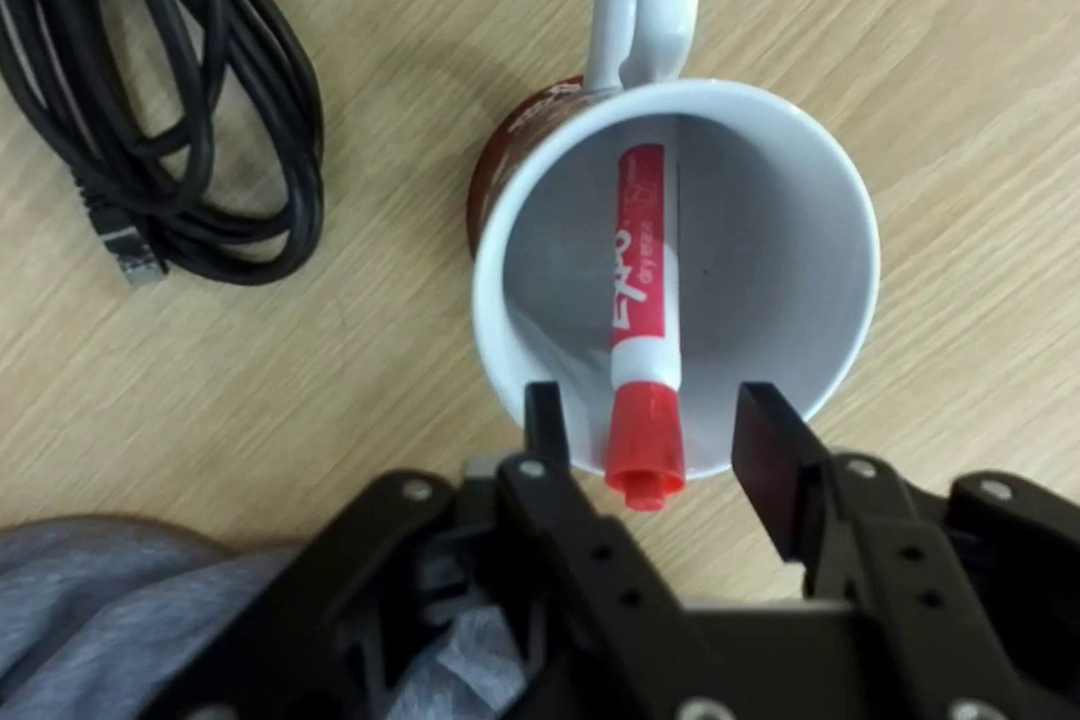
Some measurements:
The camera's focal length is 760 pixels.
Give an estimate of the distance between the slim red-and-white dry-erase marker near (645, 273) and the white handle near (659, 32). 54 millimeters.
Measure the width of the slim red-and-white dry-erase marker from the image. 15 millimeters.
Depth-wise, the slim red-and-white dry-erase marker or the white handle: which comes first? The white handle.
